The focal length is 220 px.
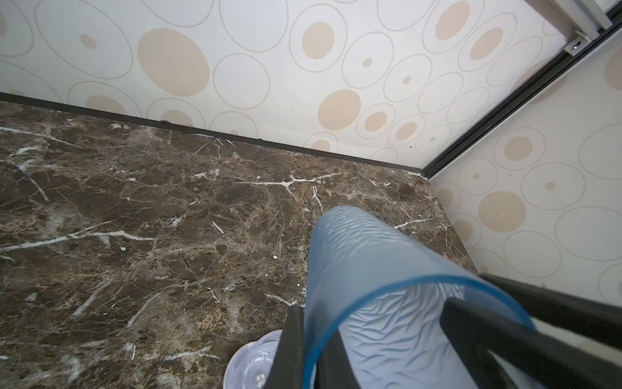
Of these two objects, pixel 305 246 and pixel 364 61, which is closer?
pixel 305 246

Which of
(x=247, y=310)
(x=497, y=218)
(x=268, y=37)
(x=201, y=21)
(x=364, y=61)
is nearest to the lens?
(x=247, y=310)

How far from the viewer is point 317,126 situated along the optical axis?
0.544 metres

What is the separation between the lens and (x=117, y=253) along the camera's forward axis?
0.283m

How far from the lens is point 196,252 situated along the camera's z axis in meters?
0.322

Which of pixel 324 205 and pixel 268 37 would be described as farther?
pixel 324 205

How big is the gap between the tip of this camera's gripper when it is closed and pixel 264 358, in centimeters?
24.5

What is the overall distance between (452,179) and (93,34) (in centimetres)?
89.7

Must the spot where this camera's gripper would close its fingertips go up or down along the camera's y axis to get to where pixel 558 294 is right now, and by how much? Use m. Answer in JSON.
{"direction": "up", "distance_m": 0.018}

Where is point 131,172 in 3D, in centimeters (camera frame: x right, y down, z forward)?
(-28.1, -3.2, 34.5)

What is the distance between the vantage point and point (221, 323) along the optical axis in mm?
289

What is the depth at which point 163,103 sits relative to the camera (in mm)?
420

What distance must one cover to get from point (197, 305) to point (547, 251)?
742mm

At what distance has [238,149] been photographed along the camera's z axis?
1.502ft

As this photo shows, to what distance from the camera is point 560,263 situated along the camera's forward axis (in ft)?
1.613

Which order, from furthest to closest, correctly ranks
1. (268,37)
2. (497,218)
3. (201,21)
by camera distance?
(497,218) → (268,37) → (201,21)

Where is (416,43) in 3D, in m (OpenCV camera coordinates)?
(0.209, -0.274, 0.425)

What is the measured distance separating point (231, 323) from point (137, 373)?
0.333 ft

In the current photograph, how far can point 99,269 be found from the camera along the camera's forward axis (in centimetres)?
26.8

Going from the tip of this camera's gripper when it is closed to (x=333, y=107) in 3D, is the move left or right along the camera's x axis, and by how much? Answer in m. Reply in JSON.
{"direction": "right", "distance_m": 0.059}

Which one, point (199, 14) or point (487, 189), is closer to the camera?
point (199, 14)

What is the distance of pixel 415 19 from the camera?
389mm

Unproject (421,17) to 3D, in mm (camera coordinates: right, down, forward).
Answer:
(202, -295, 389)

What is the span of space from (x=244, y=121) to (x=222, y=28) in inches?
6.63

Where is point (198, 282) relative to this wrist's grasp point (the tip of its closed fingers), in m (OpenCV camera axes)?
(-0.152, 0.064, 0.209)

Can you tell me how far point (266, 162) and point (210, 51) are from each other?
20.6cm

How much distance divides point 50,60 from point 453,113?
83.0 centimetres
